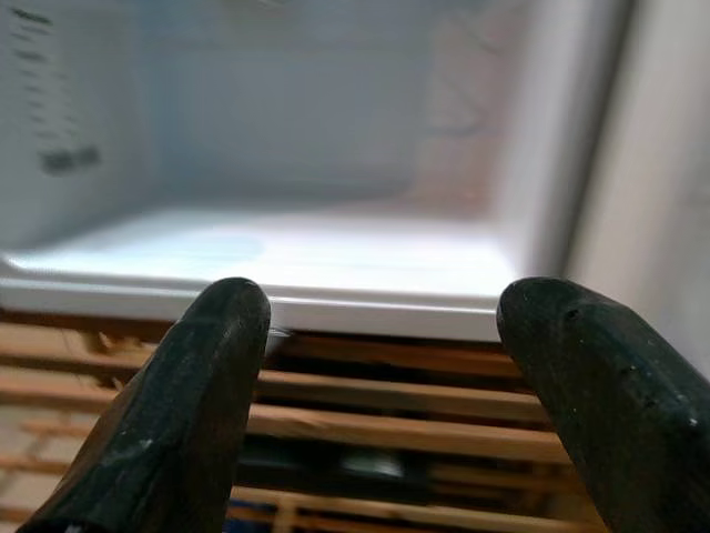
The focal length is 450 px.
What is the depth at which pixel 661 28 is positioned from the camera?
0.699 ft

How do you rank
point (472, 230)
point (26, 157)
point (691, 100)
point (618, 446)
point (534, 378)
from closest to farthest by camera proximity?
point (618, 446)
point (534, 378)
point (691, 100)
point (26, 157)
point (472, 230)

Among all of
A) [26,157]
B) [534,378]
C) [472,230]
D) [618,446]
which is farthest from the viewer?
[472,230]

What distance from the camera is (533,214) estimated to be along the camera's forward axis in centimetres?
35.3

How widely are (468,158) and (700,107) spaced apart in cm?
23.9

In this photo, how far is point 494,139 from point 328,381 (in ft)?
0.891

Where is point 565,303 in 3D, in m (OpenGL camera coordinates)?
(0.037, -0.007, -0.078)

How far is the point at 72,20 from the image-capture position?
0.291m

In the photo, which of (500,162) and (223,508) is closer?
(223,508)

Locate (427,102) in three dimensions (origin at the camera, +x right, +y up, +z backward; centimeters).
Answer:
(6.7, 14.8, -41.0)

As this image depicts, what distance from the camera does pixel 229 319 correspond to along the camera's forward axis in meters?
0.076

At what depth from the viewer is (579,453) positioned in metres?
0.077

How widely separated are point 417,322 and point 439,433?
6.6cm

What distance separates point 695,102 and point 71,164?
0.362m

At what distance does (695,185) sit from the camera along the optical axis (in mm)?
186

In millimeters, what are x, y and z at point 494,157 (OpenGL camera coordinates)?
(129, 99, -415)

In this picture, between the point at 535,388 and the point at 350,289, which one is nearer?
the point at 535,388

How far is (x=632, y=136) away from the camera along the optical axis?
22.8 cm

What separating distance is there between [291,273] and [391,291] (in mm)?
70

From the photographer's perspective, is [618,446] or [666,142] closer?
[618,446]

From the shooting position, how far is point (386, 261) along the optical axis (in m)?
0.334

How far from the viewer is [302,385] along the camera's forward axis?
10.82 inches

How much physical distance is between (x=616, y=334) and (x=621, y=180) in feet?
0.662
